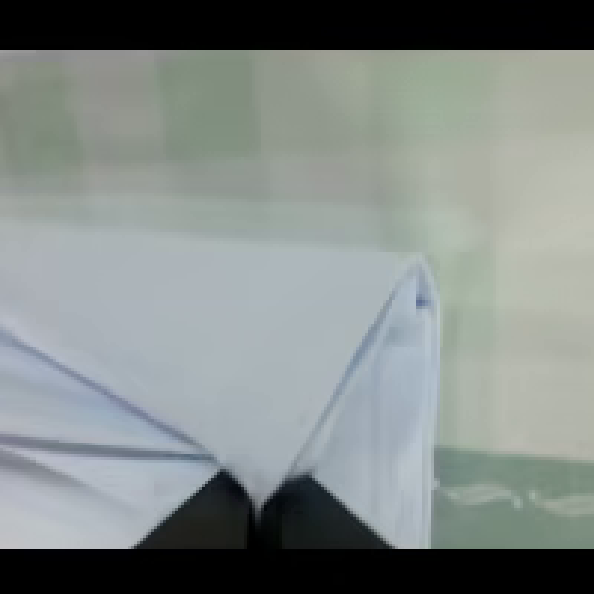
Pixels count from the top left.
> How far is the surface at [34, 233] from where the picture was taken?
29.1 centimetres
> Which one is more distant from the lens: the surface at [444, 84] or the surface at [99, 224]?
the surface at [99, 224]
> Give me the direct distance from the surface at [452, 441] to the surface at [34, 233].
19.4 centimetres
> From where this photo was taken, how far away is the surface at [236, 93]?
24.7 centimetres
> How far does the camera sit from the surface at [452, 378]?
24.8 centimetres
